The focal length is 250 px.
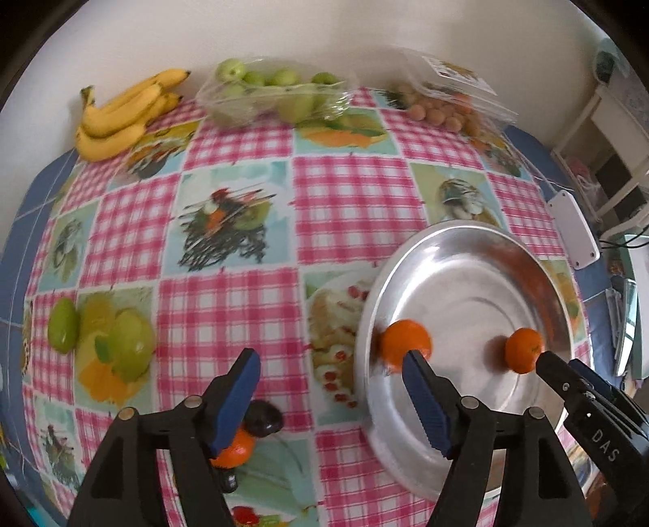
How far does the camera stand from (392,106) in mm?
299

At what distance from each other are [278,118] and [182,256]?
0.195 meters

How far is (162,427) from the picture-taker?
2.39 inches

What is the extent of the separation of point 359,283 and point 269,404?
112 millimetres

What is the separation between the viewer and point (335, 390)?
16.7 centimetres

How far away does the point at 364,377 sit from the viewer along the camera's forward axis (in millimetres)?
140

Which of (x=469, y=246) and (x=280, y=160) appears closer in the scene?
(x=469, y=246)

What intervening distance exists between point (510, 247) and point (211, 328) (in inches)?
10.85

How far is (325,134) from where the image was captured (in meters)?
0.252

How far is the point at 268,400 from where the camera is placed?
0.528 feet

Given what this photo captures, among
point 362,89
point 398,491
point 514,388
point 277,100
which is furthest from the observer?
point 362,89

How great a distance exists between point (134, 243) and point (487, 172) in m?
0.430

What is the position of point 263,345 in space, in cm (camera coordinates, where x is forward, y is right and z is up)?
(17.4, -4.7, -4.3)

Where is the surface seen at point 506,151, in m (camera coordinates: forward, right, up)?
(0.299, 0.304, 0.229)

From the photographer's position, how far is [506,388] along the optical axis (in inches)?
6.85

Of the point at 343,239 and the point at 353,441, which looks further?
the point at 343,239

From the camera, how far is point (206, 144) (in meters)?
0.237
